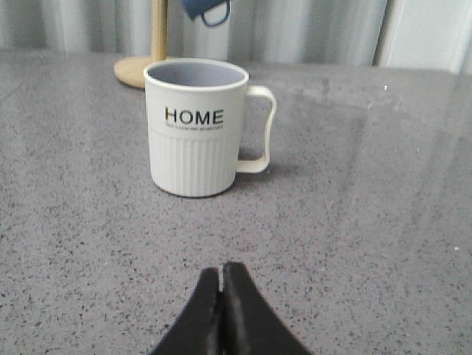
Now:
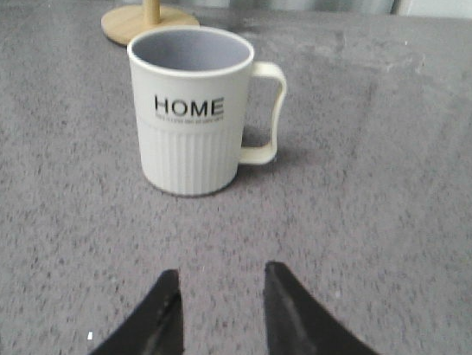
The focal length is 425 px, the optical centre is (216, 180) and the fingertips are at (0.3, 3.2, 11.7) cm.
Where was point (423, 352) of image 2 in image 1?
[396, 311]
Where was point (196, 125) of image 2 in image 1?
[200, 132]
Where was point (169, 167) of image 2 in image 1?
[175, 170]
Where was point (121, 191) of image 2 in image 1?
[133, 194]
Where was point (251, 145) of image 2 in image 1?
[246, 159]
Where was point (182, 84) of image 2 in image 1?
[189, 97]
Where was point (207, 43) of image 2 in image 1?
[209, 70]
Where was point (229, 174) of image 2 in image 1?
[228, 179]
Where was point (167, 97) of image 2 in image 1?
[176, 108]
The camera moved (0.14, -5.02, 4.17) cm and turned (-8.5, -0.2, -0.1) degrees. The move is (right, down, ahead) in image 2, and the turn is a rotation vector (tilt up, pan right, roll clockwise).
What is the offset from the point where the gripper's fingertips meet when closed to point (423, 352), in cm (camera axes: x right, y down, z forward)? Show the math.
In image 1: (396, 311)
Lens distortion: small
Corrected for the turn = (396, 311) rotated by (8.5, 0.2, 0.1) degrees = (392, 245)
Disparity in y = 245 - 352 = -107 px
Pixels from centre = 245 - 180 = 65 px
Depth = (focal length * move down - pixels from centre * move ahead) / disparity = (425 * (-5.02) - 65 * 4.17) / (-107) = (-2133.5 - 271.05) / (-107) = -2404.55 / (-107) = 22.5 cm
Right of the camera = (x - centre x) * depth / focal length = (423 - 216) * 22.5 / 425 = 11.0 cm
Down from the camera = (y - centre y) * depth / focal length = (352 - 180) * 22.5 / 425 = 9.1 cm
From the fingertips = (right, down, depth) - fingertips = (11.0, 9.1, 22.5) - (0.3, 3.2, 11.7) = (10.7, 5.9, 10.8) cm
Between the fingers? no
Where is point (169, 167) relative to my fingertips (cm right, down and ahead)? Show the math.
In image 1: (175, 170)
Lens distortion: small
Corrected for the turn = (175, 170) rotated by (8.5, 0.2, 0.1) degrees = (176, 106)
Disparity in y = 106 - 167 = -61 px
Pixels from centre = 106 - 180 = -74 px
Depth = (focal length * move down - pixels from centre * move ahead) / disparity = (425 * (-5.02) - (-74) * 4.17) / (-61) = (-2133.5 - (-308.58)) / (-61) = -1824.92 / (-61) = 29.9 cm
Right of the camera = (x - centre x) * depth / focal length = (169 - 216) * 29.9 / 425 = -3.3 cm
Down from the camera = (y - centre y) * depth / focal length = (167 - 180) * 29.9 / 425 = -0.9 cm
From the fingertips = (right, down, depth) - fingertips = (-3.3, -0.9, 29.9) - (0.3, 3.2, 11.7) = (-3.6, -4.1, 18.2) cm
Between the fingers? no
